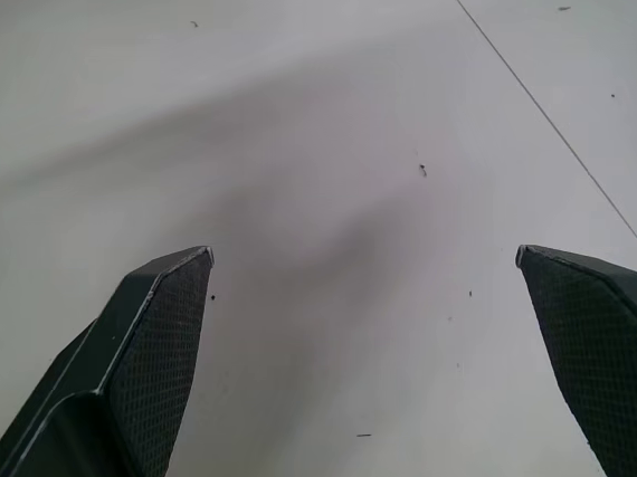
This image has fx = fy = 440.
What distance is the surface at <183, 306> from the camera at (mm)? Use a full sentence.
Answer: The range from the camera to the surface at <183, 306> is 83 millimetres.
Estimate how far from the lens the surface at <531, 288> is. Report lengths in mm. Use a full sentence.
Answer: Relative to the camera, the surface at <531, 288> sits at a depth of 100 millimetres.
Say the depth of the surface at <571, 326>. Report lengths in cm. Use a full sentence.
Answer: In this image, the depth of the surface at <571, 326> is roughly 8.5 centimetres.
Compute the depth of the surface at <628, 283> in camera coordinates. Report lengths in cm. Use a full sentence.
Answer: The estimated depth of the surface at <628, 283> from the camera is 7.3 centimetres.
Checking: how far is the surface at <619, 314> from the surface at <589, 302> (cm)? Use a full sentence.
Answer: The surface at <619, 314> and the surface at <589, 302> sit about 0.7 centimetres from each other.
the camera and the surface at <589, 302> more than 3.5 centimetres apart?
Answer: Yes.
